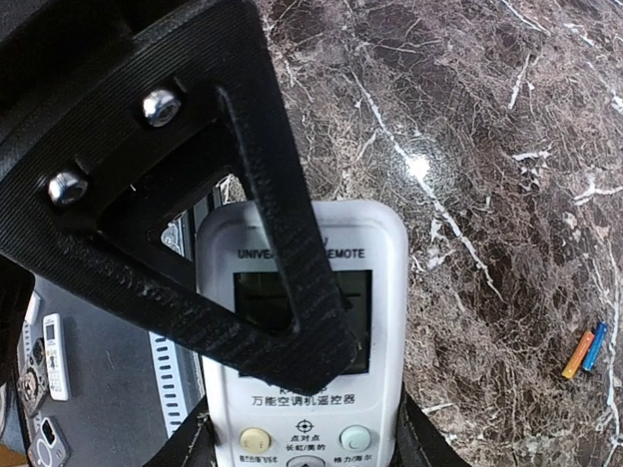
- How far does the spot at 542,335 lie from the point of view of this shot?
- About 23.6cm.
- What's the z-distance of the spot at 208,202 from the camera?
- About 37.1cm.
- Looking at this photo, what's the depth of the spot at 357,117?
- About 33.7cm.
- Depth-wise, the spot at 131,461 or the spot at 415,370: which comes first?
- The spot at 415,370.
- What distance is the spot at 354,139 from the camera at?
- About 33.3cm.
- What is the depth value of the spot at 272,407?
- About 7.7cm.
- distance from the spot at 415,370 to the spot at 272,407?
- About 22.6cm.
